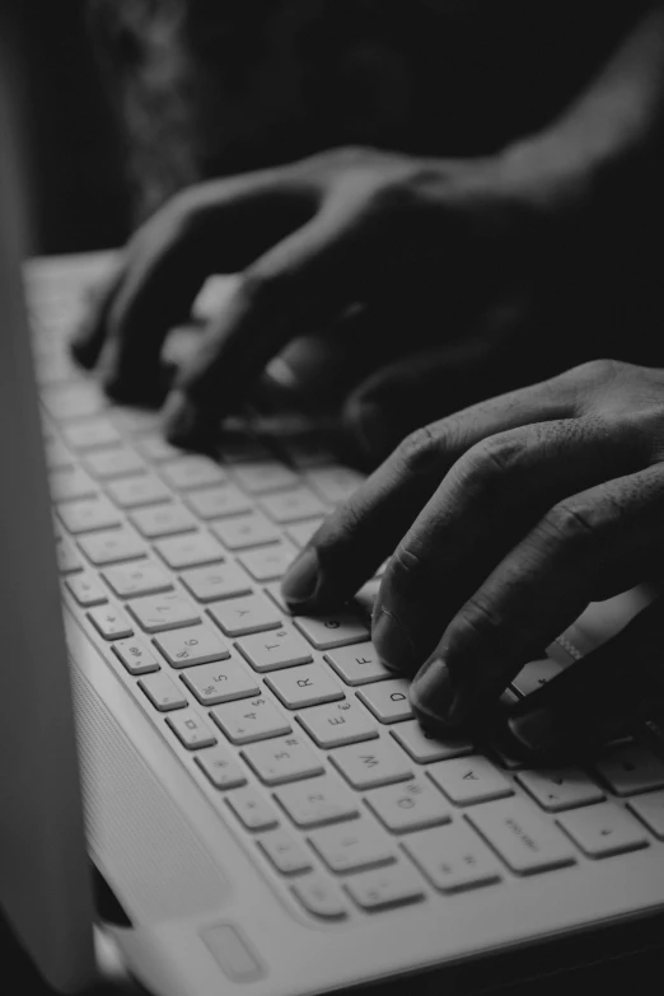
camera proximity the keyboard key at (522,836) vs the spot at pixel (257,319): keyboard key at (522,836)
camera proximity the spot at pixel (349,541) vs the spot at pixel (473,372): spot at pixel (349,541)
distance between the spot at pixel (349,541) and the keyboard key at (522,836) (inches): 4
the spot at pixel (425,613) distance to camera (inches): 15
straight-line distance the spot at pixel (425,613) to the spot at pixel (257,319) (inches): 6
